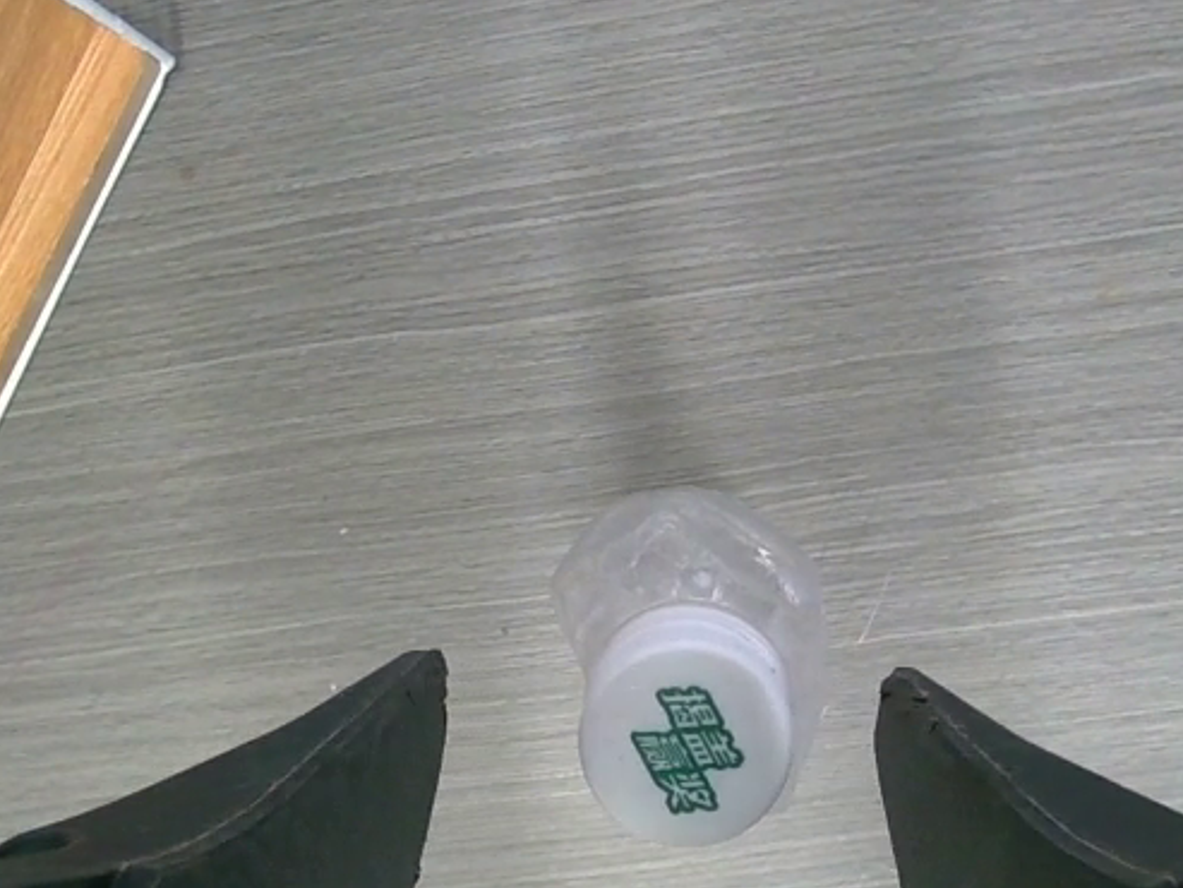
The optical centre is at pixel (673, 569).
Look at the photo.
Question: With axes x right, y down, z forward, give the vector in mm that goes from the camera to the bottle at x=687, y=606.
Answer: (2, 5, 131)

